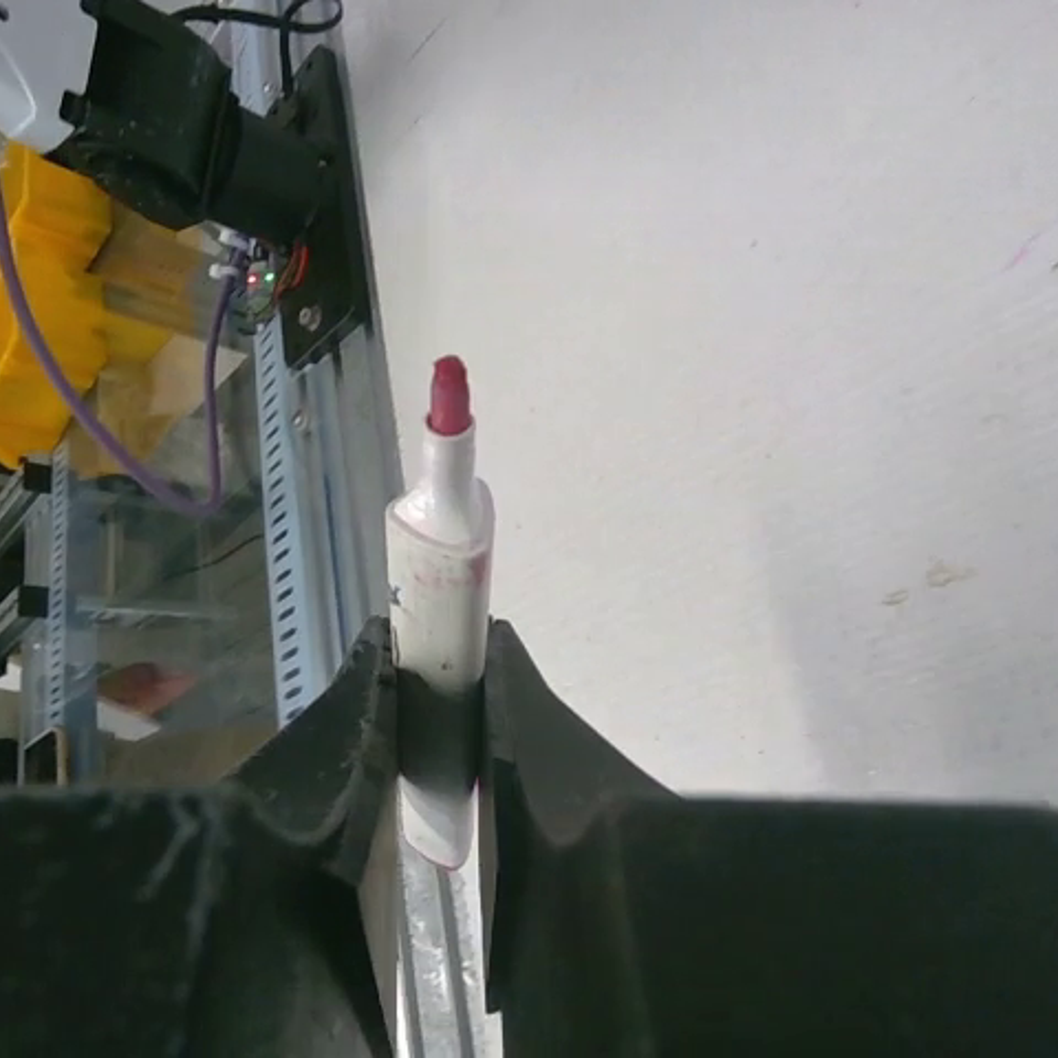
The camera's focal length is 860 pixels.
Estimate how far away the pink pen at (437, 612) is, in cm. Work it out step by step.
Real size ≈ 1.2 cm
Opposite edges: (391, 612), (488, 612)
Size in the image = 488 − 391 = 97 px
Distance = focal length × real size / size in the image = 860 × 1.2 / 97 = 10.6 cm
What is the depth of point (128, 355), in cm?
72.2
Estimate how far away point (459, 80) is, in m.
0.411
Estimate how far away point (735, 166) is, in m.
0.286
